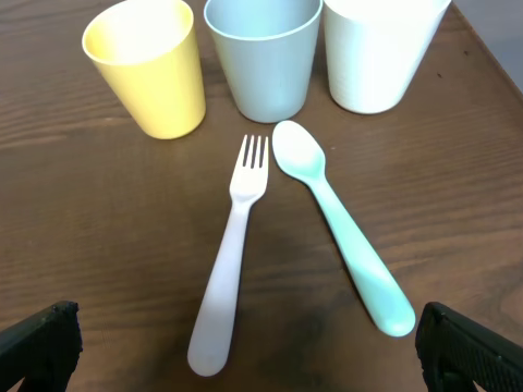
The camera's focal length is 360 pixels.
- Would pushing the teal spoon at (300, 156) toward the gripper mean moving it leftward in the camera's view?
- yes
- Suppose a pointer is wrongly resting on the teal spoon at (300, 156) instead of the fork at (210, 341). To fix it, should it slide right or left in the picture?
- left
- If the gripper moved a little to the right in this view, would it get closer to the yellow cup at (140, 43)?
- no
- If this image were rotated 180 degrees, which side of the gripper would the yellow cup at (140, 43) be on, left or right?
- right
